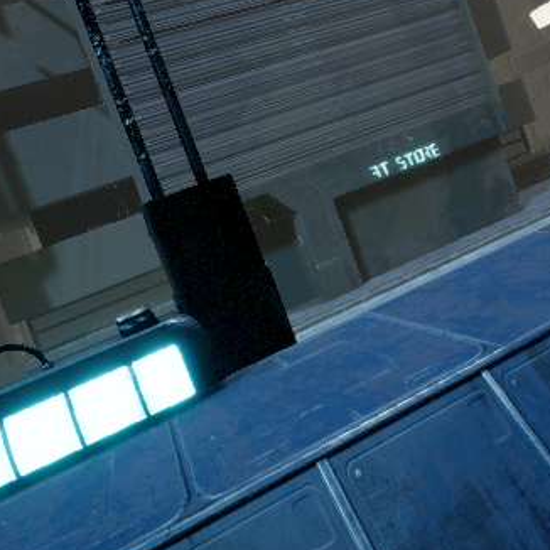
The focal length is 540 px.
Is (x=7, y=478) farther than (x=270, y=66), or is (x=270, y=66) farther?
(x=270, y=66)

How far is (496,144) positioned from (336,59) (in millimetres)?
4985

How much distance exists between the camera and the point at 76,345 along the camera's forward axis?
46.0ft

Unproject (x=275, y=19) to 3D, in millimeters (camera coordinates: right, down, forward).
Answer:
(28, -5914, 11877)

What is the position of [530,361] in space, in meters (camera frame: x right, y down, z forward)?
(0.92, 0.30, 1.96)

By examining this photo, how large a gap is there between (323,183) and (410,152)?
243cm

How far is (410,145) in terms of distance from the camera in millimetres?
12901

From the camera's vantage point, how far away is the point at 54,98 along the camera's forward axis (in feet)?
45.9

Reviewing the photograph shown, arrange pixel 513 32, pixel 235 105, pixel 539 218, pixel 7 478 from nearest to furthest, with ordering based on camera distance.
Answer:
pixel 7 478
pixel 235 105
pixel 539 218
pixel 513 32

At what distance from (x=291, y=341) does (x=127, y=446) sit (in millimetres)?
1344

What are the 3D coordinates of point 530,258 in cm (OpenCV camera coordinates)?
(139, -10, 290)

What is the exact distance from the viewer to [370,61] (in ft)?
41.2

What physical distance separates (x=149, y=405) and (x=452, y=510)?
1430mm

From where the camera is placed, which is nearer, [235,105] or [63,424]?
[63,424]

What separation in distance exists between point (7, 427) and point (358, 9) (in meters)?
12.6

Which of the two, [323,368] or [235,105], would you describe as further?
[235,105]

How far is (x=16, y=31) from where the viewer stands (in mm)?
13181

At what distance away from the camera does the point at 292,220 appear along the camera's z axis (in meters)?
12.8

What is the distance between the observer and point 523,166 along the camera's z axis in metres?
17.3

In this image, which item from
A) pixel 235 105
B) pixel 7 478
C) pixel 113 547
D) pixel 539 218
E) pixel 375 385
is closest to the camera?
pixel 113 547

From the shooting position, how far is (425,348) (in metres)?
2.26

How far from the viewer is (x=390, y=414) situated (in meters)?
1.87

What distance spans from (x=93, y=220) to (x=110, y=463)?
12911 millimetres
